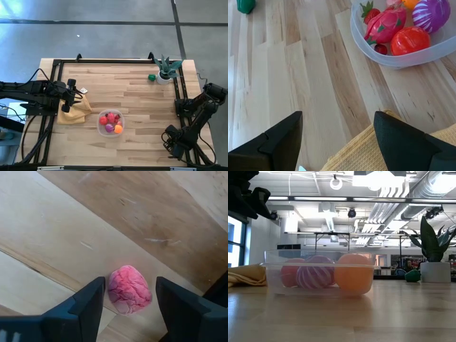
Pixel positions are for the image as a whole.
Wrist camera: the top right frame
How far left or right should I steer the arm to line up with the yellow cloth at x=365, y=160?
Answer:
Relative to the jaws, the side-to-side position of the yellow cloth at x=365, y=160 is 1.5 inches to the right.
For this image, determine the depth of the yellow cloth at x=365, y=160.
Answer:
The camera sees the yellow cloth at x=365, y=160 at a depth of 8.2 inches.
Looking at this wrist-camera photo, should the end effector go up or down to be pointed right at the yellow cloth at x=365, y=160?
Answer:
Judging by the wrist camera, the tool tip reaches alignment with the yellow cloth at x=365, y=160 by moving down.
